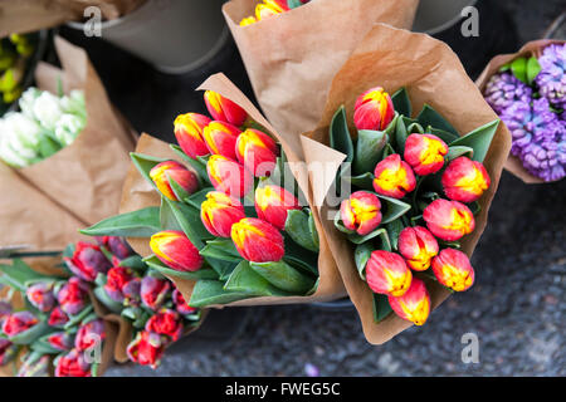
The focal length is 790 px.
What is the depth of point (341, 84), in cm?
79.2
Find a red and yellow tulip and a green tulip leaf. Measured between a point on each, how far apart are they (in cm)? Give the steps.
Red and yellow tulip: pixel (258, 240), depth ~ 74.4 cm
Green tulip leaf: pixel (127, 224), depth ~ 84.0 cm
Offset across the image ~ 14.3 cm
Depth offset = 84.0 - 74.4 = 9.6 cm
Total distance = sqrt(offset across the image**2 + depth offset**2) = sqrt(14.3**2 + 9.6**2) = 17.2 cm
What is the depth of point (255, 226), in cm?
74.3
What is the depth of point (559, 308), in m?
0.999
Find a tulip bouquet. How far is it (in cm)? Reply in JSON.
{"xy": [225, 211], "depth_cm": 75.3}
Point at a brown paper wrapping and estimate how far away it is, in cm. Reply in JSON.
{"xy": [424, 87], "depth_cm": 81.1}
